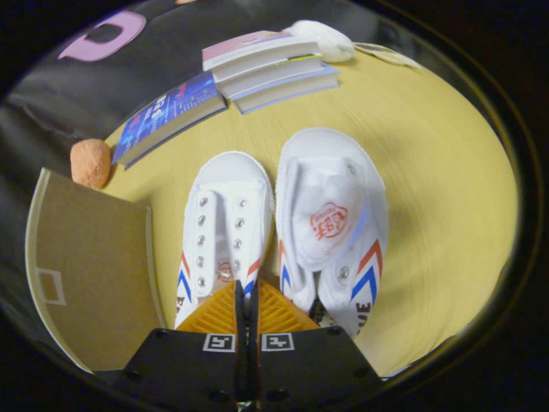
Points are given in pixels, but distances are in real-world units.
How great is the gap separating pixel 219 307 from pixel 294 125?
228mm

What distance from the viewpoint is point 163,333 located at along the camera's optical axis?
5.3 cm

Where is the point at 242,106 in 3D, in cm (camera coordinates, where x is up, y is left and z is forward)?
(16.8, 4.2, 23.7)

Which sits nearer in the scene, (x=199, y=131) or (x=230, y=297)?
(x=230, y=297)

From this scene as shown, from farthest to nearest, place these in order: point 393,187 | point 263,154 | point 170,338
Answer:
point 263,154, point 393,187, point 170,338

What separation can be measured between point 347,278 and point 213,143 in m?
0.25

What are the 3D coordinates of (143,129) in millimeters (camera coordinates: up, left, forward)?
(178, 246, 269)

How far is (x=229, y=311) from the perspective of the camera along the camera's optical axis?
9.2cm

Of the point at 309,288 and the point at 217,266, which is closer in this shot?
the point at 309,288

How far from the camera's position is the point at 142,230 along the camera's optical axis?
0.672 feet

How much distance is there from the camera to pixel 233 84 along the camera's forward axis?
20.2cm

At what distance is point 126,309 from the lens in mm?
127

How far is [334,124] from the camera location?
7.78 inches

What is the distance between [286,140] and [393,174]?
12.7 centimetres

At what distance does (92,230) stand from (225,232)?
153 mm

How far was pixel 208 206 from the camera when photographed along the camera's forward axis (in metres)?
0.15

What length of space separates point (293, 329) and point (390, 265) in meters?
0.10

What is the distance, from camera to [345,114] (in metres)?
0.20

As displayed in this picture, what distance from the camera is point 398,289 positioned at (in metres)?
0.12

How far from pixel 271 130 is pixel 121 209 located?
225 mm

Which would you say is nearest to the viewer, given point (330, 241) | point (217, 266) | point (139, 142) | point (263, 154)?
point (330, 241)

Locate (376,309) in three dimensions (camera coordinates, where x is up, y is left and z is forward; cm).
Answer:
(-9.7, -9.1, 11.9)

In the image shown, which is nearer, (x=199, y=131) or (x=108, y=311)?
(x=108, y=311)
